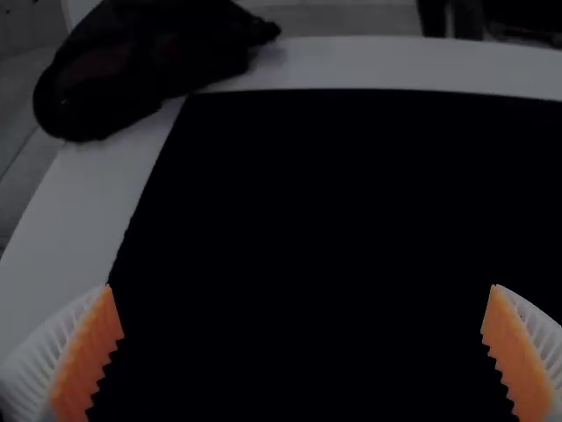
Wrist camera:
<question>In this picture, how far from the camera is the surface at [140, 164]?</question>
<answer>That's 65.6 centimeters.</answer>
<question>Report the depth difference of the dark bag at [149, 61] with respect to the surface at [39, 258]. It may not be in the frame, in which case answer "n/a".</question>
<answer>14.4 centimeters.</answer>
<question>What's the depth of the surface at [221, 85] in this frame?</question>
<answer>Its depth is about 80.3 centimeters.</answer>
